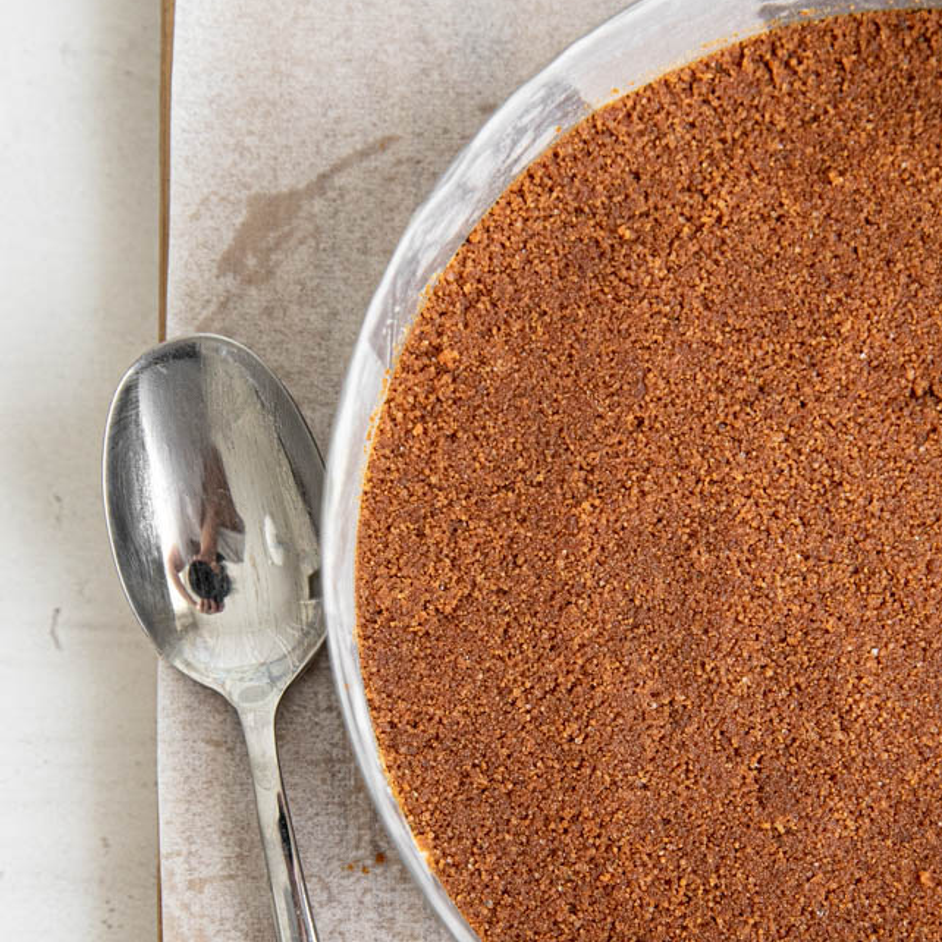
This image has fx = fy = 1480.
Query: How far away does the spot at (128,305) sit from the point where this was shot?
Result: I'd estimate 11.8 inches.
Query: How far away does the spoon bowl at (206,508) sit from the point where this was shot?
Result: I'd estimate 10.9 inches.
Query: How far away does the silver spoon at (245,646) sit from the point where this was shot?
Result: I'd estimate 10.8 inches.
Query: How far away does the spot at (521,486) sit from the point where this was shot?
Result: I'd estimate 10.4 inches.
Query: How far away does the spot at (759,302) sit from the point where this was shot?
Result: I'd estimate 10.5 inches.
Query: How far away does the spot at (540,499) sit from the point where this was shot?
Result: I'd estimate 10.4 inches.
